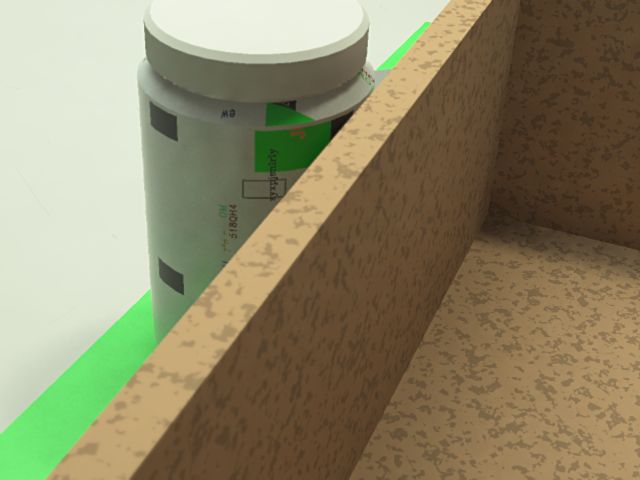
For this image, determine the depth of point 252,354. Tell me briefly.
Roughly 220 millimetres.
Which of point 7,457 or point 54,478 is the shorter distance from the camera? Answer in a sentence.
Point 54,478 is closest.
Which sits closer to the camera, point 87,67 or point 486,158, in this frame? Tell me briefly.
Should be point 486,158.
